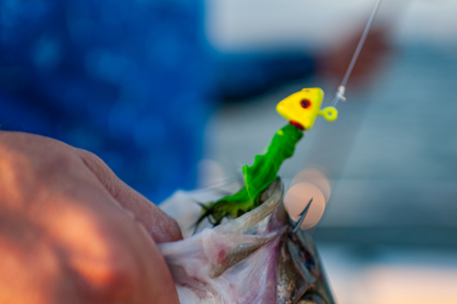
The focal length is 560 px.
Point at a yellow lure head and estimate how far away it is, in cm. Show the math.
Pixel: (305, 108)
Edge pixels: (276, 108), (334, 107)
Size in the image = √((334 - 276)² + (108 - 107)²) = 58 px
Actual size ≈ 1.9 cm
Distance from the camera = focal length × actual size / size in the image = 560 × 1.9 / 58 = 18.3 cm
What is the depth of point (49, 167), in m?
0.134
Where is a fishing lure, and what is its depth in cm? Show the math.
Pixel: (272, 158)
Edge pixels: (215, 224), (323, 91)
Size in the image = √((323 - 215)² + (224 - 91)²) = 171 px
Actual size ≈ 5.6 cm
Distance from the camera = focal length × actual size / size in the image = 560 × 5.6 / 171 = 18.3 cm
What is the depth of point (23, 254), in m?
0.126
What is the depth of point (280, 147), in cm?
18.3
